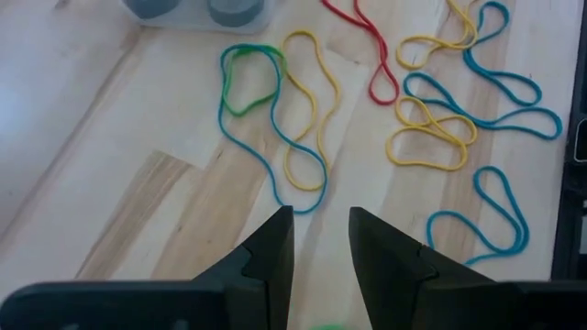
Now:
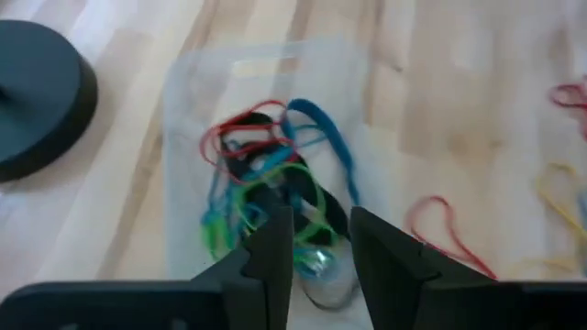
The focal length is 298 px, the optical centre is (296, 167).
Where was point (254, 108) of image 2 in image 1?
out of view
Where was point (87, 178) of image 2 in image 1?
out of view
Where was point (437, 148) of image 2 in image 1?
out of view
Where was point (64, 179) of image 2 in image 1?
out of view
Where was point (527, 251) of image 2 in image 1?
[419, 33]
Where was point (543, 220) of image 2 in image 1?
[441, 15]
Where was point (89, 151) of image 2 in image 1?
out of view
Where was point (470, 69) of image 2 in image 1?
out of view
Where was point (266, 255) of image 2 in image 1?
on the gripper
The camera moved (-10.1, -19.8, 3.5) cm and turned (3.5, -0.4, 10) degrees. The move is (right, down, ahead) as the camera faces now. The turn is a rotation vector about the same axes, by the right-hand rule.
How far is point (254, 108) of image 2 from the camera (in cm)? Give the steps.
In image 1: out of view, so can't triangulate
Estimated depth ~ 28.2 cm
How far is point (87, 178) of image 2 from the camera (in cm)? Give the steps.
In image 1: out of view, so can't triangulate
Estimated depth ~ 25.2 cm
